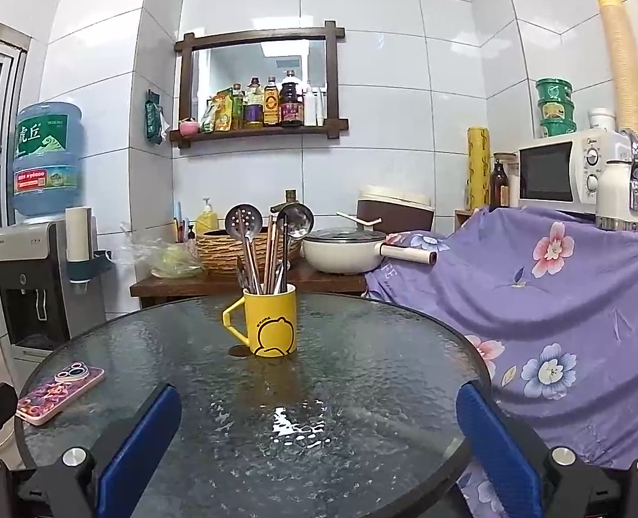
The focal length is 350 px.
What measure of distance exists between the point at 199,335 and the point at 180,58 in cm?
138.3

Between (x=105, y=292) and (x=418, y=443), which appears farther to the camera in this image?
(x=105, y=292)

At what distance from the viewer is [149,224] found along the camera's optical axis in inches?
48.39

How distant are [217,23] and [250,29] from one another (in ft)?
0.58

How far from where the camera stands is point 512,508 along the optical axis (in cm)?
6.0

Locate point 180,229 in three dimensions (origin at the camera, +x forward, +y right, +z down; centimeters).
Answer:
(143.7, -60.9, -13.5)

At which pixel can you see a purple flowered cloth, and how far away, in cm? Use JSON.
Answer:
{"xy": [599, 314], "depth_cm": 54.1}

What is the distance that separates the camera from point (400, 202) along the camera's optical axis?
125.8 cm

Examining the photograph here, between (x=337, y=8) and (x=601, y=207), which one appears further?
(x=337, y=8)

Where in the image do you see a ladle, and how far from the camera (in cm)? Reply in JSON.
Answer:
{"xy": [296, 220], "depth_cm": 62.0}

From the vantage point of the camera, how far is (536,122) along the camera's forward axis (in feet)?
3.51

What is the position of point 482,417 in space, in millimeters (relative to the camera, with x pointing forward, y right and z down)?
(89, 50, 48)

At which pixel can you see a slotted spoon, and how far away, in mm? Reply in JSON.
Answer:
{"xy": [241, 222], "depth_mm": 595}

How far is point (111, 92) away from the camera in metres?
0.99

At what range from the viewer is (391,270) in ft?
3.51

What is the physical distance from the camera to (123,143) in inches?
40.57

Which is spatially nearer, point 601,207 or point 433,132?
point 601,207

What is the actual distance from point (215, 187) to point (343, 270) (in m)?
0.74

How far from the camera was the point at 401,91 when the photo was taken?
1.41 m

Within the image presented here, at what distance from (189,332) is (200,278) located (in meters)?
0.51
